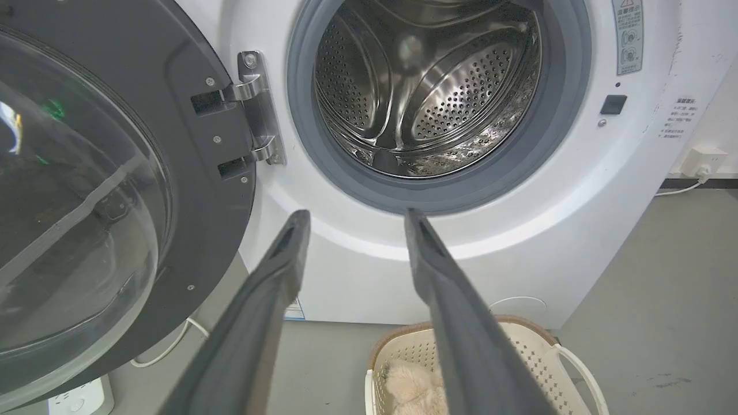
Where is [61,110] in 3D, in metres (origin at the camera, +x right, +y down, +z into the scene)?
(-0.223, -0.067, 0.199)

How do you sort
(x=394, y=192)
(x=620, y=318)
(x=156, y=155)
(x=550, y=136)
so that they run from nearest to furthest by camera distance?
(x=156, y=155), (x=550, y=136), (x=394, y=192), (x=620, y=318)

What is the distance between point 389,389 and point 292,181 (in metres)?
0.329

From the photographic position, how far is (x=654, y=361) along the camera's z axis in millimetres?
518

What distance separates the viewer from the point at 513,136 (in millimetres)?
402

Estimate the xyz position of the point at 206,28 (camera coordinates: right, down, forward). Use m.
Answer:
(-0.160, -0.176, 0.281)

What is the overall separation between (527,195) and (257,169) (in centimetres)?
37.8

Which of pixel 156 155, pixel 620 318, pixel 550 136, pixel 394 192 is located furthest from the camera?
pixel 620 318

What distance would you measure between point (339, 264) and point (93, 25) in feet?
1.334

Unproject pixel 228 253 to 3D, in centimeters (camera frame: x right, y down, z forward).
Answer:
(-17.5, 7.0, 36.4)

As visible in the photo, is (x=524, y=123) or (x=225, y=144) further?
(x=524, y=123)

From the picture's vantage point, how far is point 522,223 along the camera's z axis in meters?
0.416

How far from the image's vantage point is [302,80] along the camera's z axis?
32.3 cm

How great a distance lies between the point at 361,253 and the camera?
0.462 m

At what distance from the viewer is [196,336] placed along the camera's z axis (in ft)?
2.037

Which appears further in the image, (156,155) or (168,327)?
(168,327)

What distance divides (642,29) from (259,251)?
56.8 cm

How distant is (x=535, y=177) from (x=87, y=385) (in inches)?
34.49

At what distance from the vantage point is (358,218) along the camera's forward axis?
44.3cm

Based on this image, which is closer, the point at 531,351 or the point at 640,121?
the point at 640,121

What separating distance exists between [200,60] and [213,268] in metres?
0.245

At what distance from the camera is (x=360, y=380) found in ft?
1.752

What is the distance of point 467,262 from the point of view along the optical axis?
45.0cm
